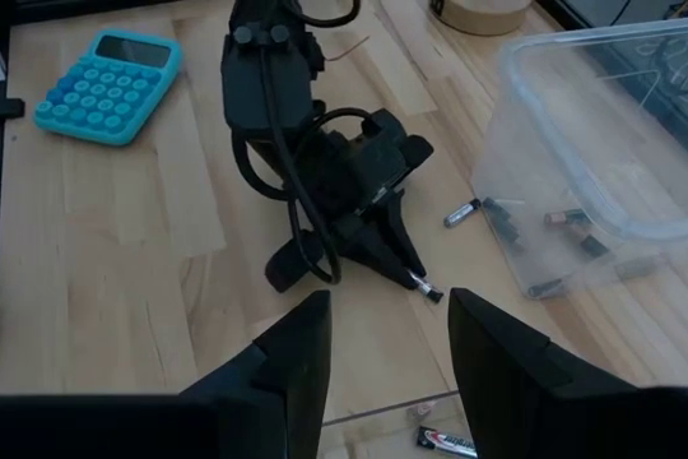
The blue calculator @ column 96, row 109 sits on which side of the fingers, left or right?

left

How far off is the blue calculator @ column 96, row 109 from whoever took this picture? Measure in centimetres. Just the number.

42.9

Does the robot need to move its hand up or down, as its camera sees things, to point at the blue calculator @ column 96, row 109?

up

